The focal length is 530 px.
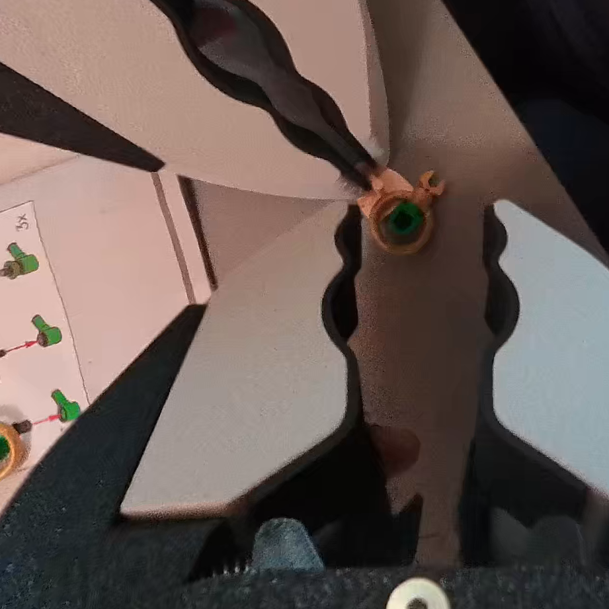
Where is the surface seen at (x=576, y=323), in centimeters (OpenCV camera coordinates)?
(4.5, 0.3, 8.1)

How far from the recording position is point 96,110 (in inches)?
4.56

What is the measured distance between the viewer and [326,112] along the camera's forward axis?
14.0 centimetres

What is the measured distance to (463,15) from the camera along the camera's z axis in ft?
0.899

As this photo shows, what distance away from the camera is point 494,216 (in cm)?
11.0

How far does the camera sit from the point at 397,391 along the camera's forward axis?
15.9cm

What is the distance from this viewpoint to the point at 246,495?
70mm

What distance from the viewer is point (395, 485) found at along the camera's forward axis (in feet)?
0.522

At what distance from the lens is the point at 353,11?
4.61 inches

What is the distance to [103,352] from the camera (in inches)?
7.38
